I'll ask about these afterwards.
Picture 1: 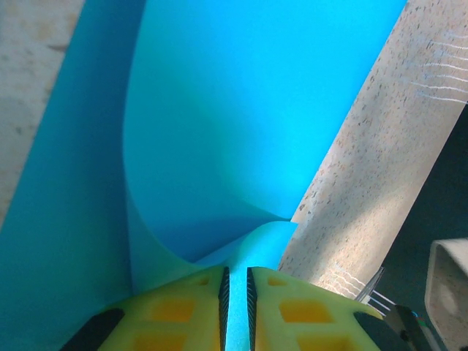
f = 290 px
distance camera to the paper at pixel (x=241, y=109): 0.07 m
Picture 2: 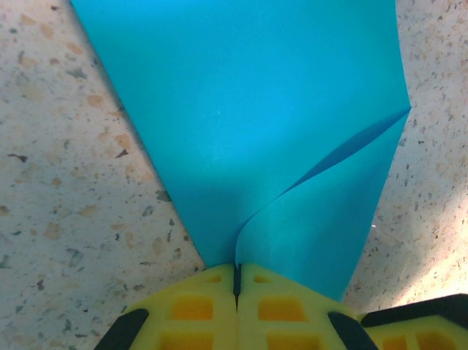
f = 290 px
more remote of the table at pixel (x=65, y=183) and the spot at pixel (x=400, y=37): the spot at pixel (x=400, y=37)
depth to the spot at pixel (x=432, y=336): 0.09 m
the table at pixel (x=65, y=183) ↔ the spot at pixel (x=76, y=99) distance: 0.02 m
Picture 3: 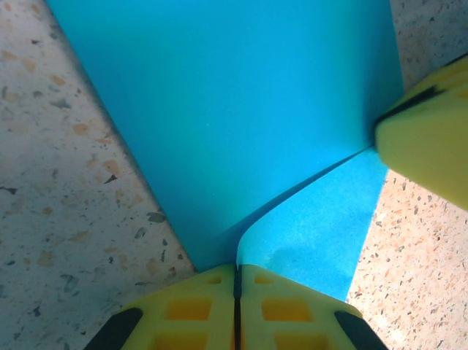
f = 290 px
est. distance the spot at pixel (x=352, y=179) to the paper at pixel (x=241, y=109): 0.05 m
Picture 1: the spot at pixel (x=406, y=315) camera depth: 0.14 m
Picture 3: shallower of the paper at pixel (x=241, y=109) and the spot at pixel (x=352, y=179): the paper at pixel (x=241, y=109)
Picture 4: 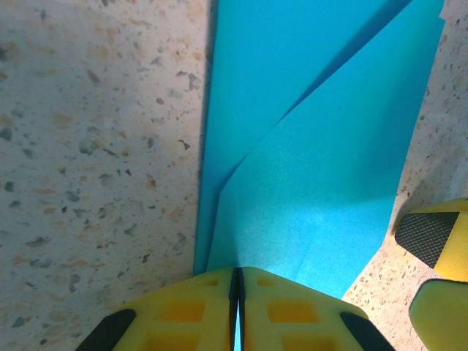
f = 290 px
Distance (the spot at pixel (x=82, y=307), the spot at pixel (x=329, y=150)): 0.09 m
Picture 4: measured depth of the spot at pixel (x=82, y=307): 0.07 m
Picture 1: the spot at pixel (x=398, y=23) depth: 0.12 m
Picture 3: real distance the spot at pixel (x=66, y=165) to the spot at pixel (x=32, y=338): 0.05 m
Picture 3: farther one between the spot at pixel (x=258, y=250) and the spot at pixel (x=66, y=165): the spot at pixel (x=258, y=250)
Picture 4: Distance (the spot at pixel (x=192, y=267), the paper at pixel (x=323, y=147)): 0.06 m
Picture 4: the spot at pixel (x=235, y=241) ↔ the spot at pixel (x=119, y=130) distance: 0.05 m
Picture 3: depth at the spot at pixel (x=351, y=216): 0.11 m
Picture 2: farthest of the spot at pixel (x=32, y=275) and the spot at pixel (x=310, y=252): the spot at pixel (x=310, y=252)
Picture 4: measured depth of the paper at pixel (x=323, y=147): 0.09 m
